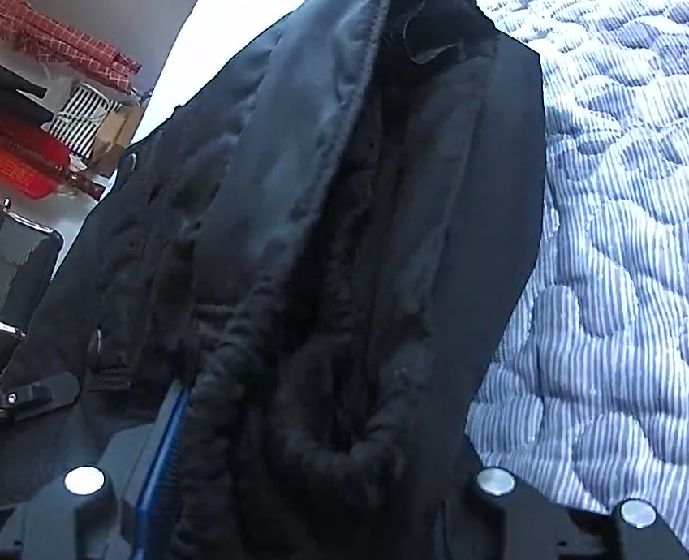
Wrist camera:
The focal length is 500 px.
Prompt: Where along the depth axis is point 467,338, counting from the camera?
Response: ~10.5 cm

Prompt: Along the viewing direction, how far away is point 216,13?
Response: ~76.4 cm

Prompt: Determine whether point 527,200 is positioned at a distance of less than 5 cm from the camera. (yes/no)
Response: no

Prompt: Tell me how much more distant point 491,217 is than point 183,510.
Response: ~2.8 cm

Prompt: Work out how far point 32,513 is from the camera's viewpoint.
Response: ~6.3 cm

Prompt: Is the gap between the camera and point 417,463 smaller than 21 cm? (yes/no)
Response: yes

Prompt: What distance is there between point 527,200 and point 467,338?
Response: ~4.2 cm

